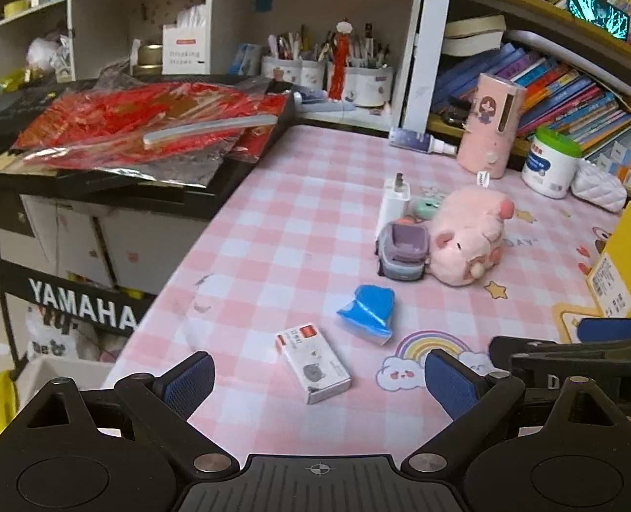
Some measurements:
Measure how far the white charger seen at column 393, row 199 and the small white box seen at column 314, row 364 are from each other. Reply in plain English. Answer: Best guess: 19.2 centimetres.
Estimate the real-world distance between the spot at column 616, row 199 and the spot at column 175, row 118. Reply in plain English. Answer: Roughly 78.7 centimetres.
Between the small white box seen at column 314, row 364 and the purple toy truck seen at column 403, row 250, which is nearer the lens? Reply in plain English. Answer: The small white box is the nearer one.
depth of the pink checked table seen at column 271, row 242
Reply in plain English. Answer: It's roughly 36.6 centimetres from the lens.
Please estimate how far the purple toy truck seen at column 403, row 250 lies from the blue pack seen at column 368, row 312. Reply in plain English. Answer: It's about 7.4 centimetres.
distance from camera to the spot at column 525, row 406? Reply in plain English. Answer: It's 8.1 centimetres away.
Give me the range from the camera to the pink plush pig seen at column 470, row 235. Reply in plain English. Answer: I'd say 31.4 centimetres.
